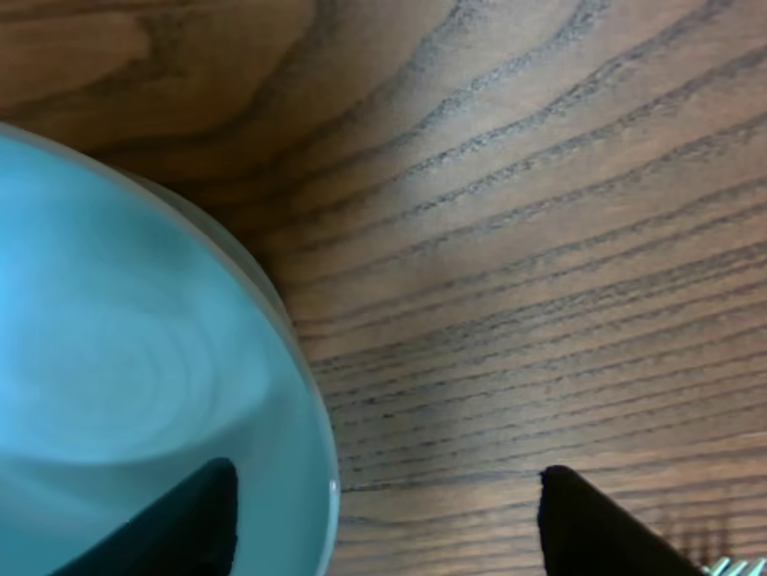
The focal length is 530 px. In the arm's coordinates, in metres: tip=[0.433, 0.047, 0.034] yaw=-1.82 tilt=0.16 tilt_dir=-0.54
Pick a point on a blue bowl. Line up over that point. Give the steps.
Blue bowl: pixel (87, 364)
Spot straight below the gripper: (380, 378)
Error right in the picture ~ -0.071 m
Error up in the picture ~ 0.006 m
Picture right, in the arm's axes = (cos(yaw), sin(yaw)) = (cos(-1.82), sin(-1.82)) = (-0.247, -0.969)
Picture up, in the arm's axes = (-sin(yaw), cos(yaw)) = (0.969, -0.247)
Move = error right * picture right + error up * picture up = -0.071 * (-0.247, -0.969) + 0.006 * (0.969, -0.247) = (0.023, 0.067) m
New position = tip + move = (0.433, 0.047) + (0.023, 0.067) = (0.456, 0.114) m
Distance to move = sqrt(0.023**2 + 0.067**2) = 0.071 m
Already lined up (within 0.02 m)? 0.071 >= 0.02, so no
